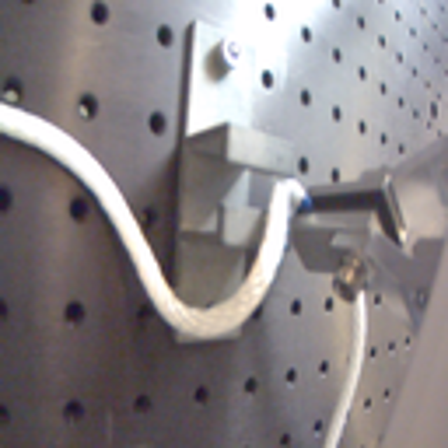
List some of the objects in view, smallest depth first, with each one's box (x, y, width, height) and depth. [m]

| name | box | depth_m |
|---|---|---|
| metal bracket | [175, 21, 119, 287] | 0.106 |
| thin white cord | [0, 105, 304, 235] | 0.111 |
| metal screw | [220, 38, 22, 32] | 0.132 |

